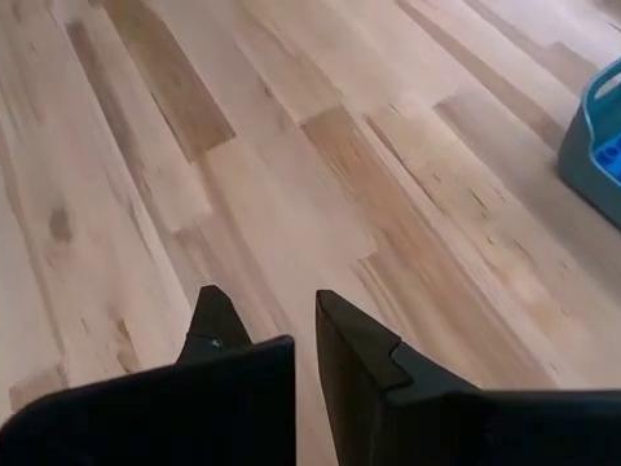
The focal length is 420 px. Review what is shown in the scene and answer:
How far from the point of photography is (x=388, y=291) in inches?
10.54

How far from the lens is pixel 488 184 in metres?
0.29

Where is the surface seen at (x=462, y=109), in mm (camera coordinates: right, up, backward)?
(111, 91, -317)

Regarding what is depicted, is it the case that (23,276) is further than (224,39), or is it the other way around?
(224,39)

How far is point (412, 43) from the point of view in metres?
0.35

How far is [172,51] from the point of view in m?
0.37

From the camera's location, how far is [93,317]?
27.8cm

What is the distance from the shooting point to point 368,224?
28.7 cm

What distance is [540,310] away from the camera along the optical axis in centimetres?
25.5

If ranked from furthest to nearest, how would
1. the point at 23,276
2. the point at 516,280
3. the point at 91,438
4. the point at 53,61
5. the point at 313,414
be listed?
the point at 53,61 > the point at 23,276 > the point at 516,280 > the point at 313,414 > the point at 91,438

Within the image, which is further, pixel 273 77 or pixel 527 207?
pixel 273 77

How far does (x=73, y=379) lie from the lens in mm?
261

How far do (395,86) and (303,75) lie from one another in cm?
7.4

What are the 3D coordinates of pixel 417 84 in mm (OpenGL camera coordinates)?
(81, 114, -330)

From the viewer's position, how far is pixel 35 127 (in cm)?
35.2

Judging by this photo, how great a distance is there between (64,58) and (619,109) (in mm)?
456

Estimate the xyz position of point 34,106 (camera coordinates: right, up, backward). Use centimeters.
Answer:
(-25.0, 11.4, -36.2)

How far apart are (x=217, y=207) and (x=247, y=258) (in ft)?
0.15

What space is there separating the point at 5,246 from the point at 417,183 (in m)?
0.31

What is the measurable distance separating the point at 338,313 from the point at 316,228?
7.83 inches

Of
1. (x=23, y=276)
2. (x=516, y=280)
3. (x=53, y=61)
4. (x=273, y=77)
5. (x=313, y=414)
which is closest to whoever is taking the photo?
(x=313, y=414)

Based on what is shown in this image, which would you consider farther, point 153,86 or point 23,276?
point 153,86

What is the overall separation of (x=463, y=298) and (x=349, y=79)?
18.9cm
